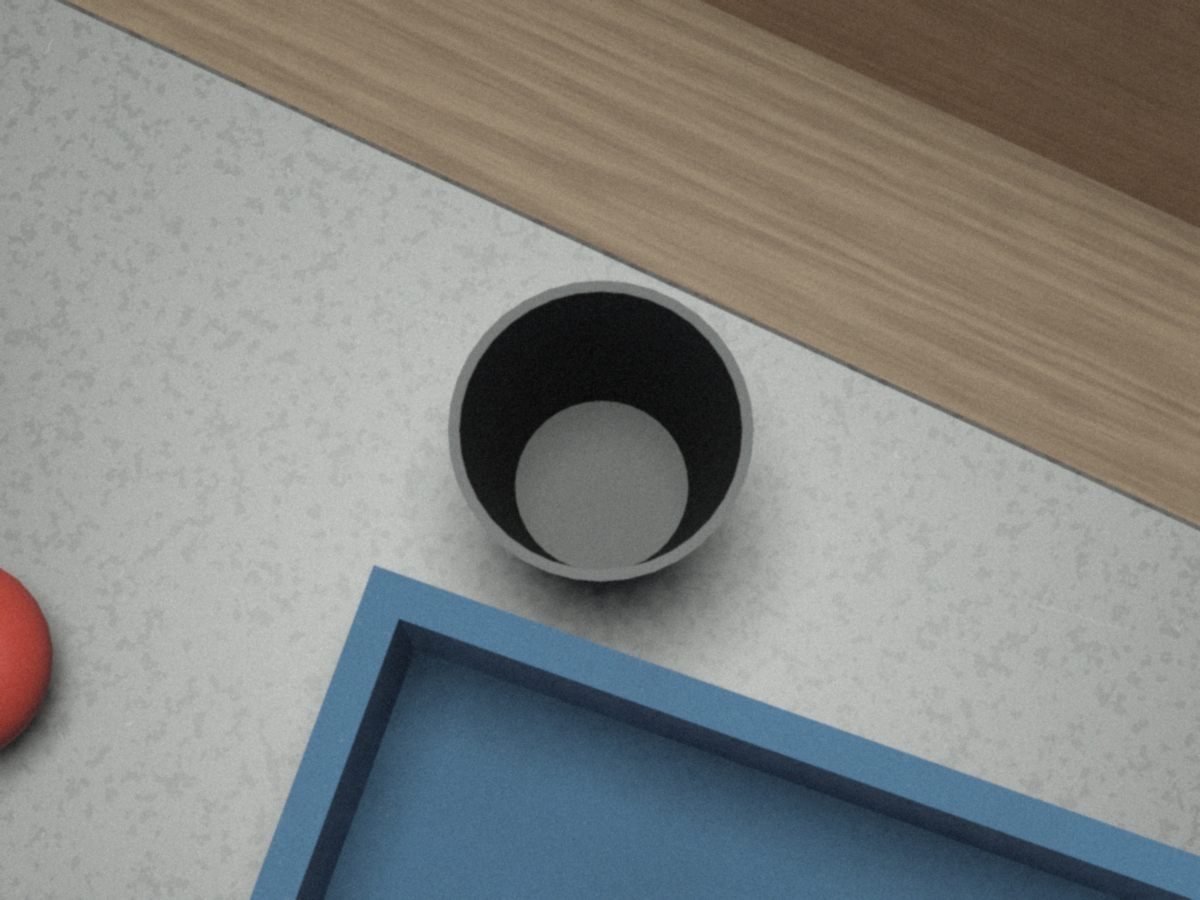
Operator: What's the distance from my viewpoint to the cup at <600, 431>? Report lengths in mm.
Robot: about 911 mm
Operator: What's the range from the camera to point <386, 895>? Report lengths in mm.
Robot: about 889 mm
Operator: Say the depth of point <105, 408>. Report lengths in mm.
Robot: about 917 mm
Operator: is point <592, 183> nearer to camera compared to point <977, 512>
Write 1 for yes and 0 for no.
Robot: 0
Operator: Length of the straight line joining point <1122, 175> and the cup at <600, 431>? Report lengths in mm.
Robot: about 869 mm
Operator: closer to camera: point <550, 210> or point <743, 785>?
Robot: point <743, 785>
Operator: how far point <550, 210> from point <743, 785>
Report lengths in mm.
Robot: about 885 mm
